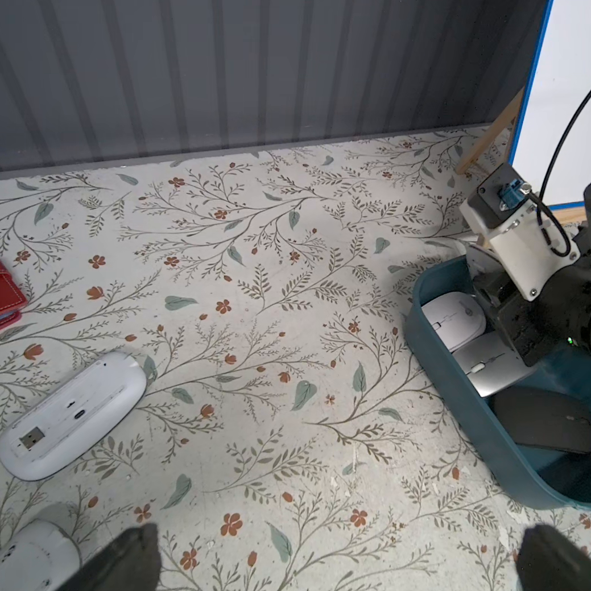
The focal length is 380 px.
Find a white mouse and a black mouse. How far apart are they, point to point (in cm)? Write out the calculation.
White mouse: at (453, 313), depth ≈ 41.4 cm
Black mouse: at (548, 420), depth ≈ 37.8 cm
Difference in the image plane ≈ 12.9 cm
Depth difference = 41.4 - 37.8 = 3.6 cm
Distance = sqrt(difference in the image plane^2 + depth difference^2) = sqrt(12.9^2 + 3.6^2) = 13.4 cm
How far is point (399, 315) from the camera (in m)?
0.45
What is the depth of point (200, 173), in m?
0.51
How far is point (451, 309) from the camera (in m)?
0.42
